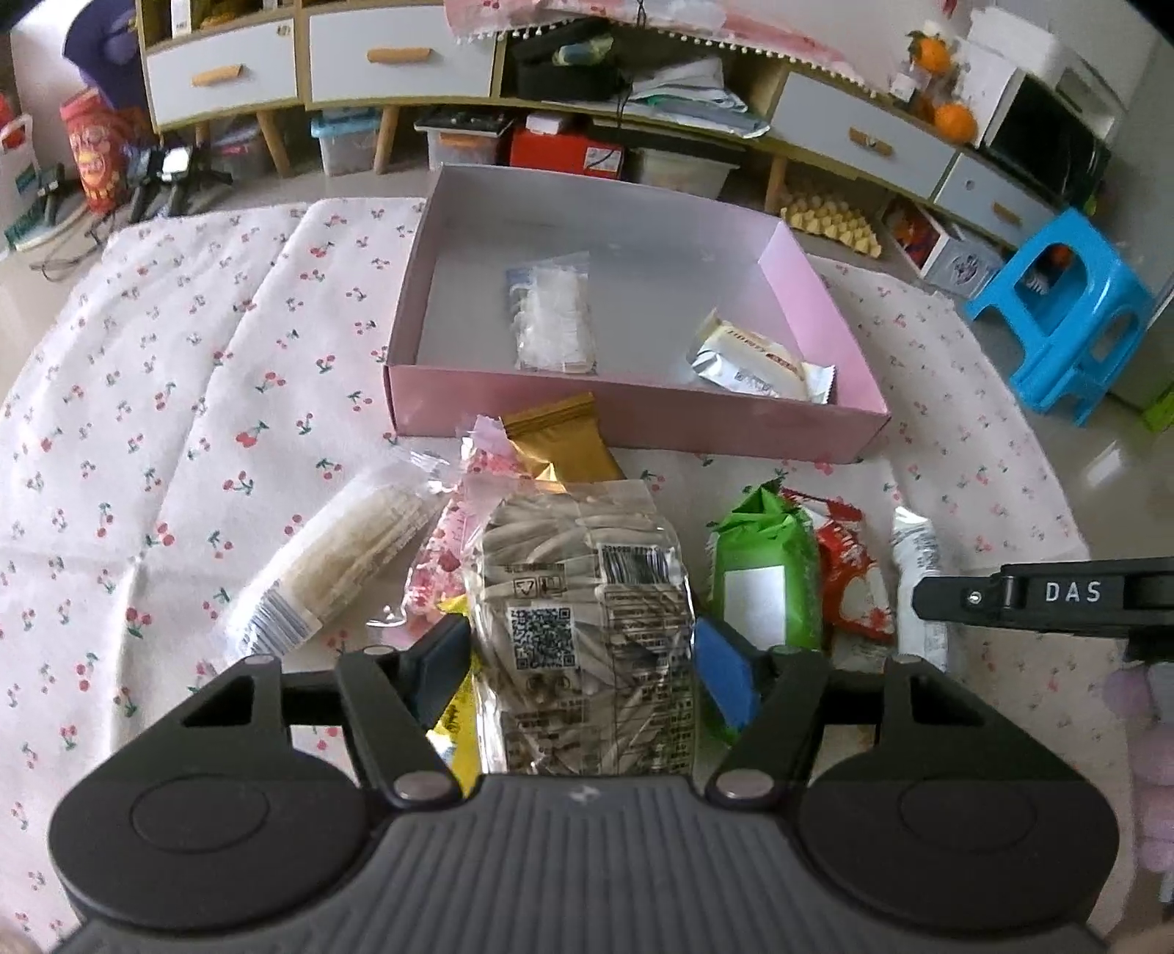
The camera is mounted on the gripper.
distance from camera to the green packet at (764, 591)? In mm, please. Tell me briefly.
Answer: Somewhere near 183 millimetres.
Would you mind estimating how wide the QR label at (540, 630) is? In mm, please. Answer in a sentence.
Answer: It's about 16 millimetres across.
I need to know which is nearer the camera, the QR label at (540, 630) or the pink box at (670, 256). Answer in a sentence.
Answer: It's the QR label.
